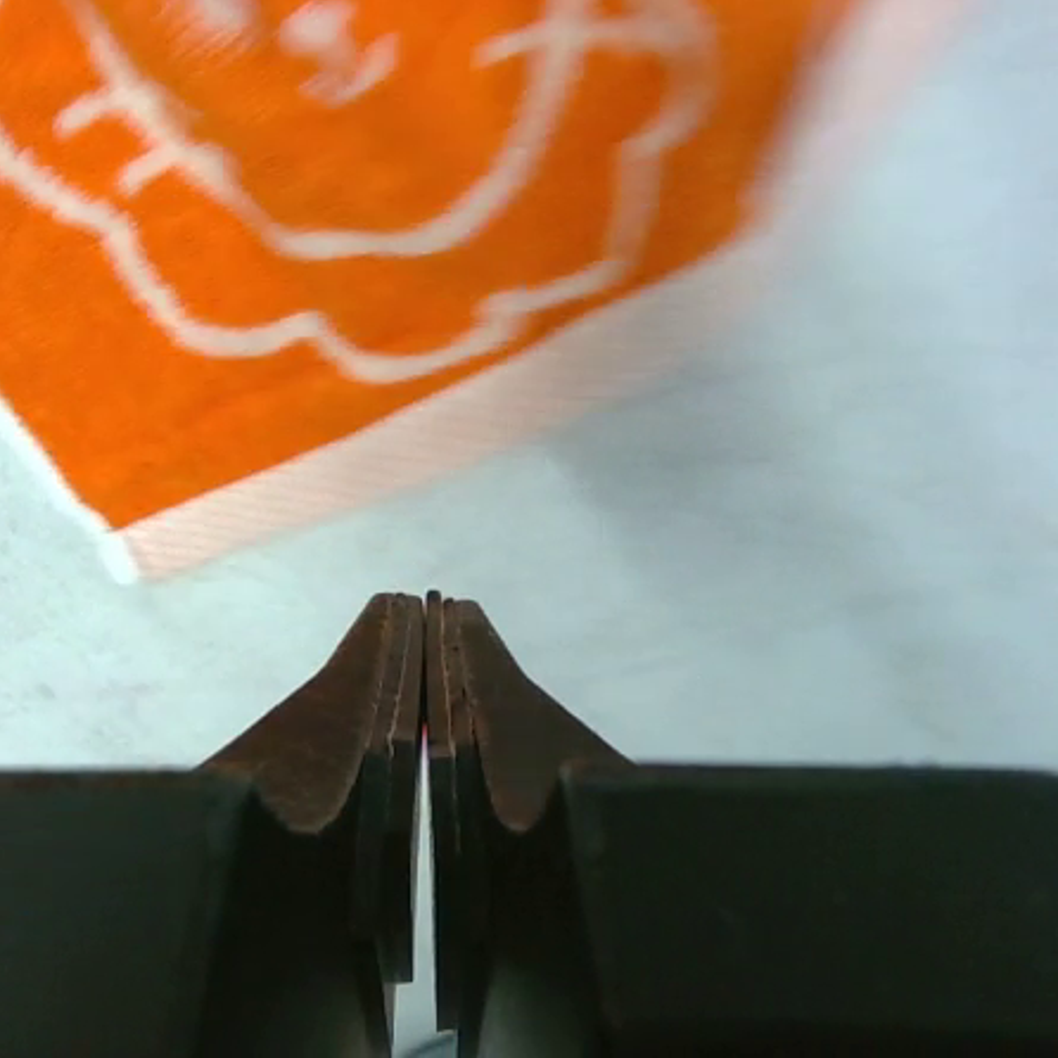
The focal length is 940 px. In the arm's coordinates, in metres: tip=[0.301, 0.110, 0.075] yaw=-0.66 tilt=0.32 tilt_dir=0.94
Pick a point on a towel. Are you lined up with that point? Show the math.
Towel: pixel (276, 217)
Where the gripper would land: (415, 408)
Gap right in the picture ~ -0.028 m
Gap up in the picture ~ 0.041 m
Picture right, in the arm's axes = (cos(yaw), sin(yaw)) = (cos(-0.66), sin(-0.66)) = (0.790, -0.613)
Picture up, in the arm's axes = (-sin(yaw), cos(yaw)) = (0.613, 0.790)
Move = gap right * picture right + gap up * picture up = -0.028 * (0.790, -0.613) + 0.041 * (0.613, 0.790) = (0.003, 0.050) m
Target = tip + move = (0.301, 0.110) + (0.003, 0.050) = (0.304, 0.160) m
Length of the move = sqrt(0.003**2 + 0.050**2) = 0.050 m
Lined up (within 0.02 m)? 0.050 >= 0.02, so no
